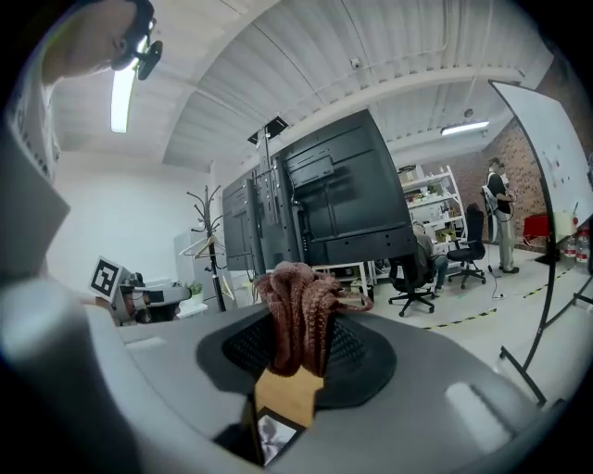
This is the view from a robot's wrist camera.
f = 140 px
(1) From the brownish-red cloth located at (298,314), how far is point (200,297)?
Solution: Around 131.7 cm.
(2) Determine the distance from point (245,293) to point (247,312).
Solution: Around 230.1 cm.
